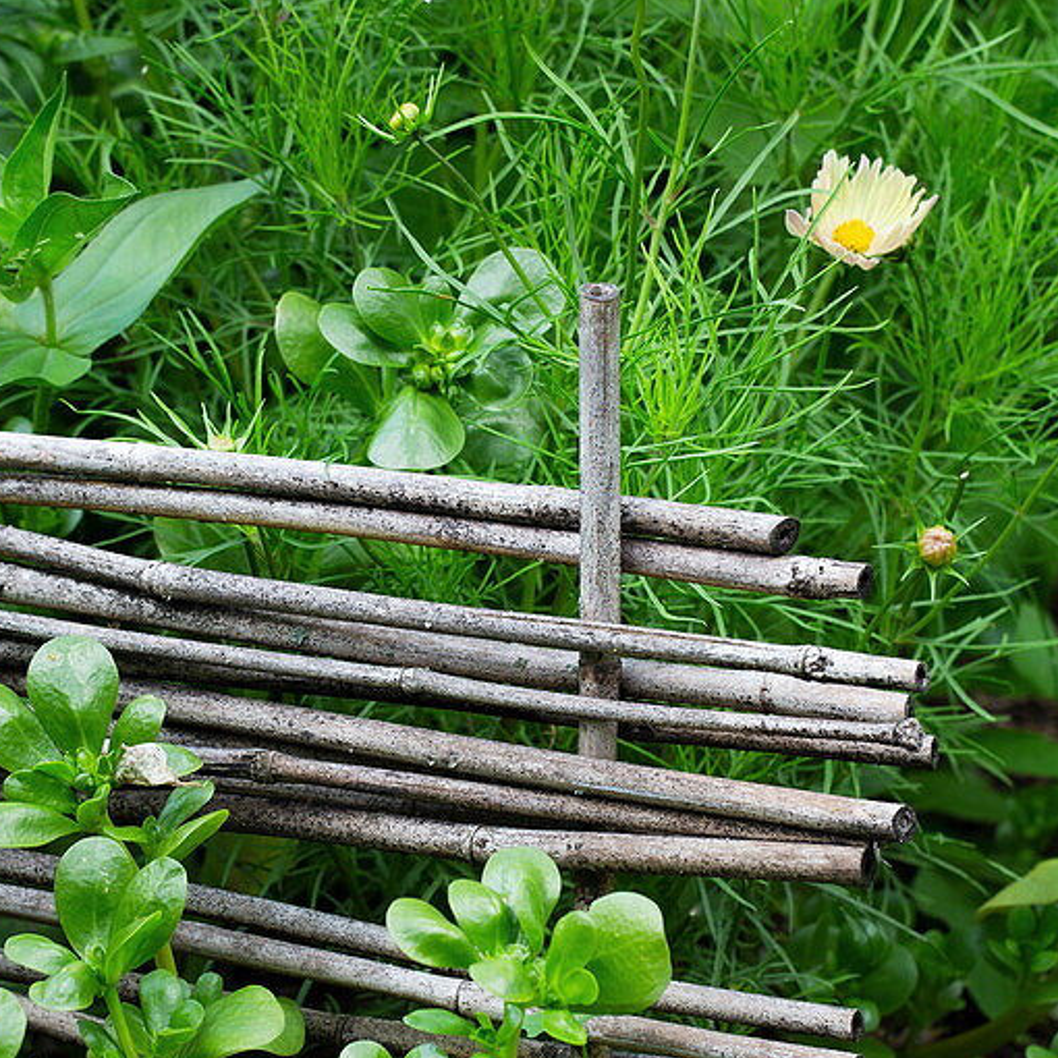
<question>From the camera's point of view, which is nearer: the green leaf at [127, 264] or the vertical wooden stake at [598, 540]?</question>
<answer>the vertical wooden stake</answer>
